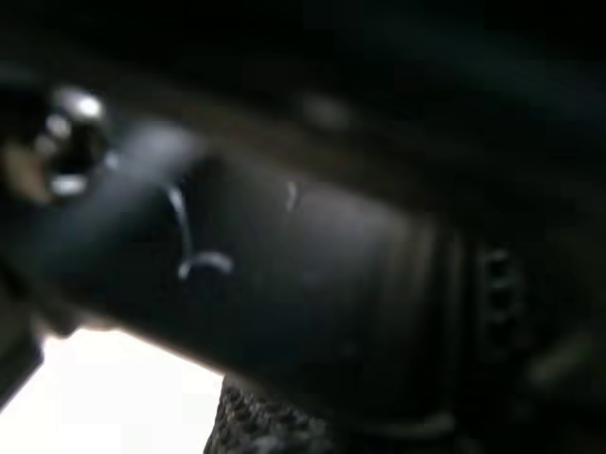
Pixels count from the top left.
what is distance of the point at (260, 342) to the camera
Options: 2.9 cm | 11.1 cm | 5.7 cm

11.1 cm

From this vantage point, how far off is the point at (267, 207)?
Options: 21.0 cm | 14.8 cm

14.8 cm

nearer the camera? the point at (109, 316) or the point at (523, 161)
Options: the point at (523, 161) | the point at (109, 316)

the point at (523, 161)

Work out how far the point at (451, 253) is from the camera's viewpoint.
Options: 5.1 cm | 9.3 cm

9.3 cm

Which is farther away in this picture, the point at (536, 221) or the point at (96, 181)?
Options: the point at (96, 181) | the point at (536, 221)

the point at (96, 181)

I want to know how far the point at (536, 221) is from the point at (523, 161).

0.9 cm

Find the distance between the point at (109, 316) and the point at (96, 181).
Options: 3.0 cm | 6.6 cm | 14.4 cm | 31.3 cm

6.6 cm

